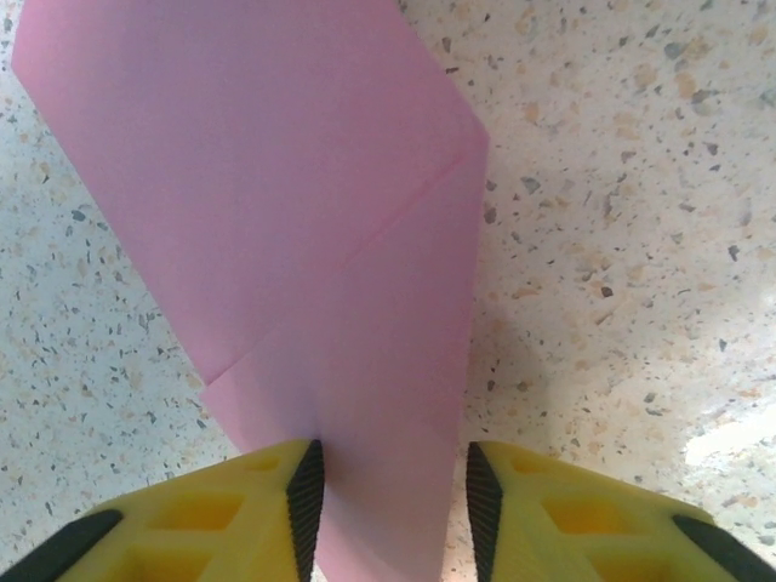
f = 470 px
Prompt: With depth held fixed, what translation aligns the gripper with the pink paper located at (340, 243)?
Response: Left 13 mm, then up 34 mm

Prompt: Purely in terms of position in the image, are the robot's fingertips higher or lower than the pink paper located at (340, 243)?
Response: Lower

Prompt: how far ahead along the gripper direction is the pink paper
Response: Roughly 32 mm

